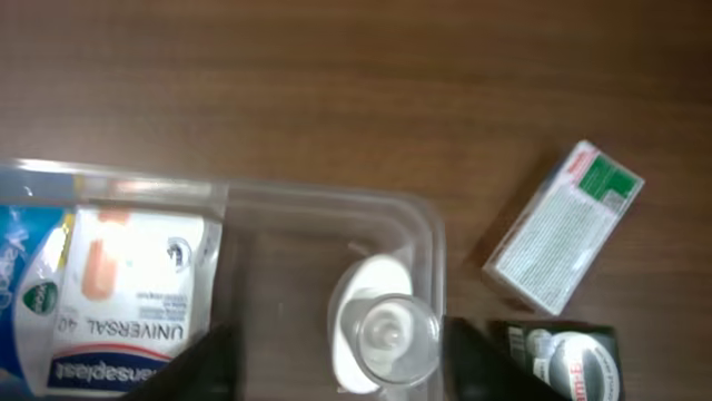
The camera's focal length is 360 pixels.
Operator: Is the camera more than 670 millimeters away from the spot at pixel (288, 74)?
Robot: no
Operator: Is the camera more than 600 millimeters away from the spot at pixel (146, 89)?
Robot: no
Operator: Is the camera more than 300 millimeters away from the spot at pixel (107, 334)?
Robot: no
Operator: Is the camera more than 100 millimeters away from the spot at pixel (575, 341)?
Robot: yes
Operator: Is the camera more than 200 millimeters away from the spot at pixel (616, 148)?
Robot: yes
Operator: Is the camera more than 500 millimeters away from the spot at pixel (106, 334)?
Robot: no
